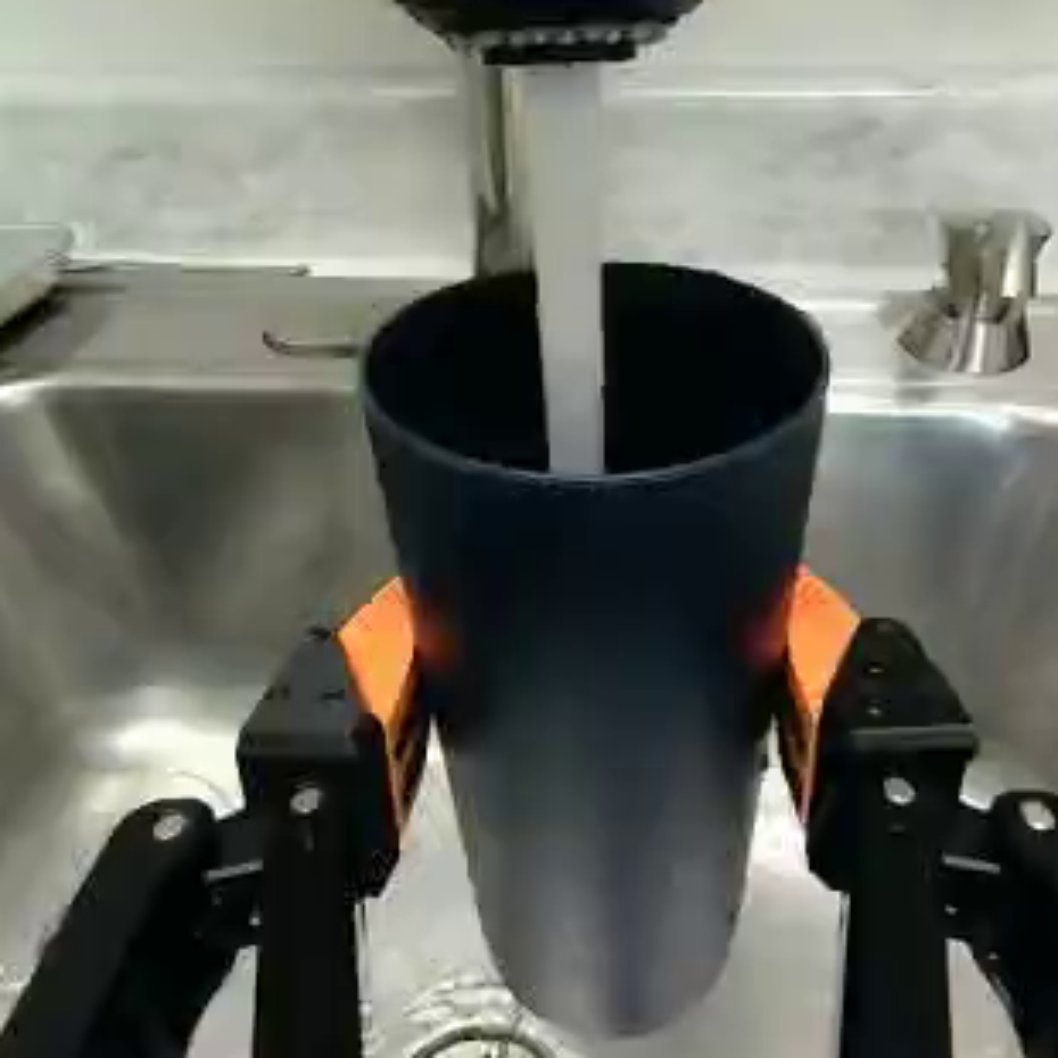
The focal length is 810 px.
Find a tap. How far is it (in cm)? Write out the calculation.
Pixel: (967, 319)
Opposite edges: (959, 369), (985, 217)
Size in pixels = sqrt((985 - 959)^2 + (369 - 217)^2) = 154 px
True size: about 6.1 cm
Distance = focal length * true size / size in pixels = 810 * 6.1 / 154 = 32.1 cm
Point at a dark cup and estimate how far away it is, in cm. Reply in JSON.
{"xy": [598, 616], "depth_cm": 10.9}
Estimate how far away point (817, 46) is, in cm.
39.2
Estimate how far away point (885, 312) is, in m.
0.374
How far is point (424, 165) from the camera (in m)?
0.418
